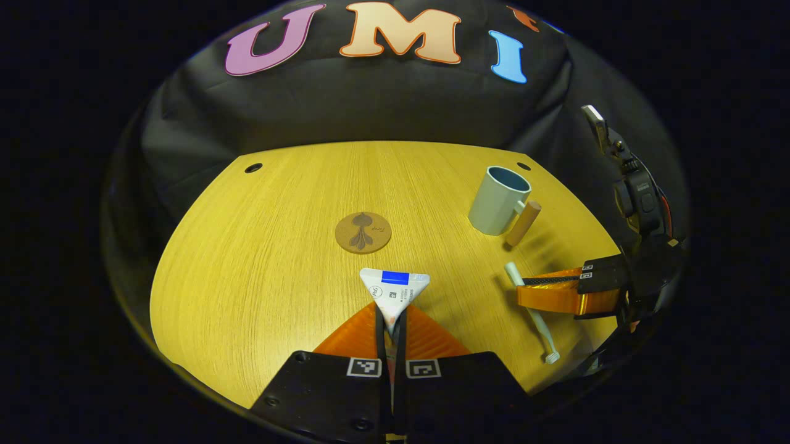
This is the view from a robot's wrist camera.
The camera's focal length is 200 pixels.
<question>How much jaw opening does the coaster require?</question>
<answer>around 79 millimeters</answer>
<question>Nearer to camera: the toothbrush, or the cup?</question>
<answer>the toothbrush</answer>
<question>The toothpaste and the coaster: which is further from the camera?</question>
<answer>the coaster</answer>
